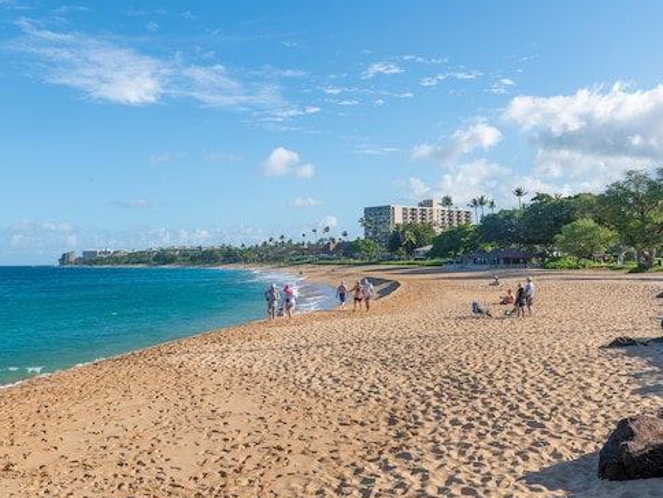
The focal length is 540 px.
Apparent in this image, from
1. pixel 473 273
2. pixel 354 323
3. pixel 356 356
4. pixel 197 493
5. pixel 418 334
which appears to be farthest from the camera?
pixel 473 273

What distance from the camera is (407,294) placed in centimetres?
3898

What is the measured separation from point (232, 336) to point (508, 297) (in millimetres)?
13718

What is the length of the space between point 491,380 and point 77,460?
8.05 meters

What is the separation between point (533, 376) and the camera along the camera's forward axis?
38.0 ft

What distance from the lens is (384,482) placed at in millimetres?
6854

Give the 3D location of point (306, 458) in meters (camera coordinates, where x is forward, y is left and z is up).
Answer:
(7.86, 0.38, -3.09)

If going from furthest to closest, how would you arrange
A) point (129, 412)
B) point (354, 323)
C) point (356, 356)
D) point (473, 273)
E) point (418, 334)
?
point (473, 273), point (354, 323), point (418, 334), point (356, 356), point (129, 412)

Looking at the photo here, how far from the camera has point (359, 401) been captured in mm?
10704

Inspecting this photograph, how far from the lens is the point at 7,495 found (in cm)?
725

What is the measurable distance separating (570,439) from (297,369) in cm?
755

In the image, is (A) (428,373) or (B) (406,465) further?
(A) (428,373)

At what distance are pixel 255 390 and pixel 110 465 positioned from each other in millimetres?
4366

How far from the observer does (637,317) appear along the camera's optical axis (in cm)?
2054

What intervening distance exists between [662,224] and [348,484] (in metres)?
59.9

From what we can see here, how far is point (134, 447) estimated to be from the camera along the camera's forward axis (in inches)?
347

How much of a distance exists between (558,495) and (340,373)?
24.8ft

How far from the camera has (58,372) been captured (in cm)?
1746

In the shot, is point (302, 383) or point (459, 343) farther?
point (459, 343)

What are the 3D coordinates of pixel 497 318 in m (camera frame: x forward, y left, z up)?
(21.92, -6.63, -2.82)

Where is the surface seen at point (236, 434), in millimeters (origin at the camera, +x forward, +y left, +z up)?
(9160, 1648, -3196)

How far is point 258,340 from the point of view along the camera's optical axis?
19.4 metres

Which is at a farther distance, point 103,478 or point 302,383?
point 302,383
